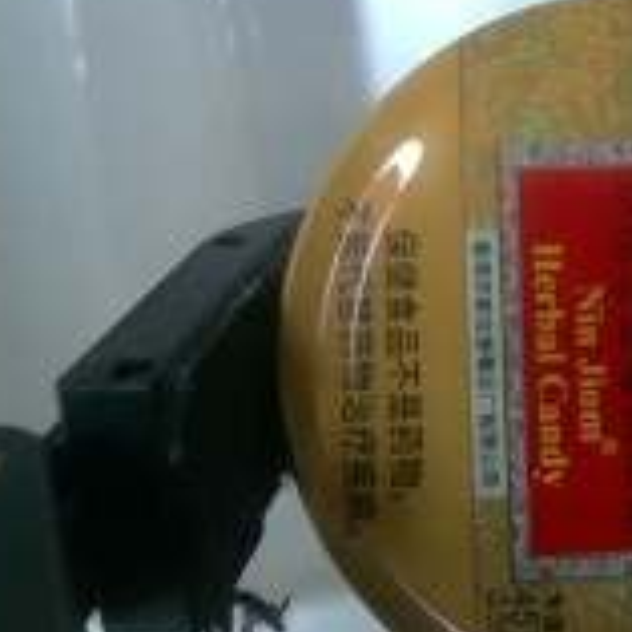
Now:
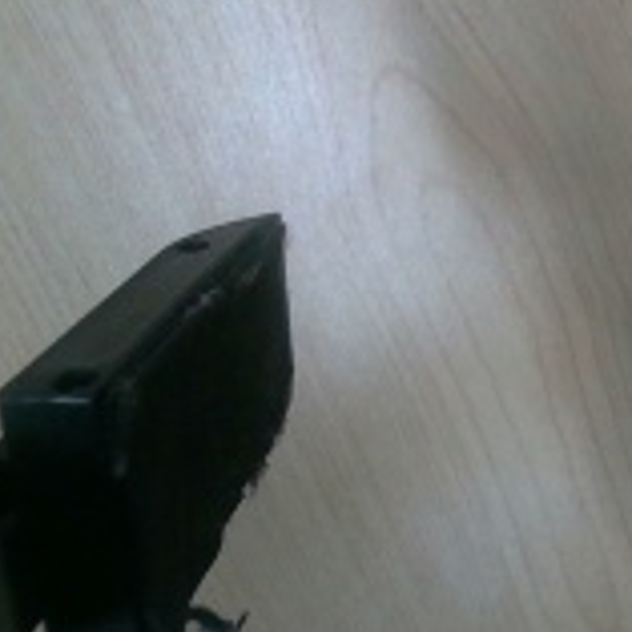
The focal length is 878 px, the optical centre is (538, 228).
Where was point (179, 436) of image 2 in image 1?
on the gripper
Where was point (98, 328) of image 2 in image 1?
on the gripper
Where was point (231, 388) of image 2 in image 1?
on the gripper
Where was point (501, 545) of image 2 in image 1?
out of view
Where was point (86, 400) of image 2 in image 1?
on the gripper
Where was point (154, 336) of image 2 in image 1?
on the gripper
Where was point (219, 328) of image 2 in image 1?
on the gripper
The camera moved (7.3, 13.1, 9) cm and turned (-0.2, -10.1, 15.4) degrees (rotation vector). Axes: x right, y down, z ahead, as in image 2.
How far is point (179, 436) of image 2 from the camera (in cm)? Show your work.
Match in image 1: it moves with the camera, so can't triangulate
Depth ≈ 7.3 cm
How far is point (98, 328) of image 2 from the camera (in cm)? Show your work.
Match in image 1: it moves with the camera, so can't triangulate
Depth ≈ 7.4 cm
